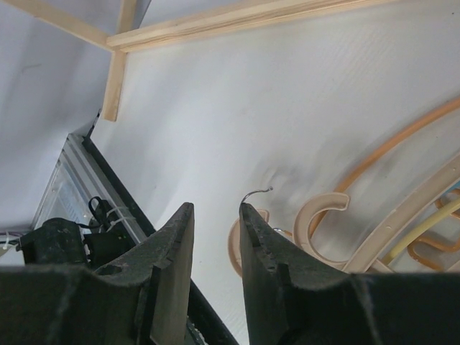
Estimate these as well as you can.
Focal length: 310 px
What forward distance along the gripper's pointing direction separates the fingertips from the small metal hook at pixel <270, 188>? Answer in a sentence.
Only counting the approach direction, the small metal hook at pixel <270, 188> is forward of the fingertip plane by 13.5 cm.
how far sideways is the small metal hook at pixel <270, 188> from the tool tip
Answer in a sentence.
Seen from the wrist camera, the small metal hook at pixel <270, 188> is offset from the fingertips by 6.1 cm to the right.
